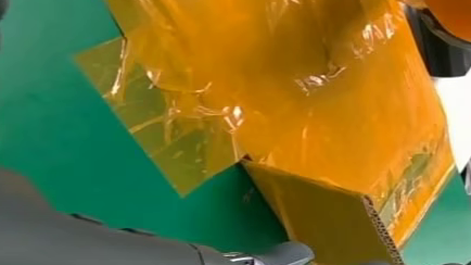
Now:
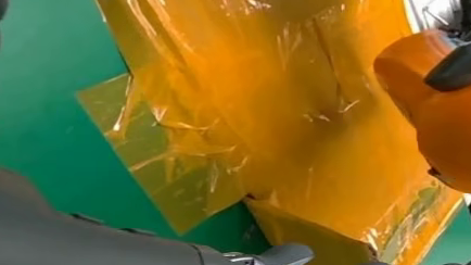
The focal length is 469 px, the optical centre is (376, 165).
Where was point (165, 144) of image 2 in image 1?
[162, 107]
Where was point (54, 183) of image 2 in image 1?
[57, 141]
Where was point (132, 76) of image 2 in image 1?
[126, 39]
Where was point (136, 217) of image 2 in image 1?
[137, 176]
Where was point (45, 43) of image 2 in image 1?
[39, 5]
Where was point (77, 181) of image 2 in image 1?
[79, 140]
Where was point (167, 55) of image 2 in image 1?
[159, 19]
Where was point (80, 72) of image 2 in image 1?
[75, 33]
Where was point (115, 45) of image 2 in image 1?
[107, 7]
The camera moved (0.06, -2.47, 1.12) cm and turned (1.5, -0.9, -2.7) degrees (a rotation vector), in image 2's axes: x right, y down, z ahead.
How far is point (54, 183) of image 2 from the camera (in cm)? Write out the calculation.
Same point in image 1: (57, 141)
Lens distortion: small
Corrected for the turn = (57, 141) rotated by (-1.5, 0.9, 2.7) degrees = (69, 139)
Shift in y = 139 - 183 = -44 px
Pixels from centre = 139 - 165 = -26 px
Depth = (focal length × move down - pixels from centre × move ahead) / shift = (469 × (-2.47) - (-26) × 1.12) / (-44) = (-1158.43 - (-29.12)) / (-44) = -1129.31 / (-44) = 25.7 cm
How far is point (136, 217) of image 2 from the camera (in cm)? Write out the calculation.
Same point in image 1: (137, 176)
Lens distortion: small
Corrected for the turn = (137, 176) rotated by (-1.5, 0.9, 2.7) degrees = (146, 177)
Shift in y = 177 - 217 = -40 px
Pixels from centre = 177 - 165 = 12 px
Depth = (focal length × move down - pixels from centre × move ahead) / shift = (469 × (-2.47) - 12 × 1.12) / (-40) = (-1158.43 - 13.44) / (-40) = -1171.87 / (-40) = 29.3 cm
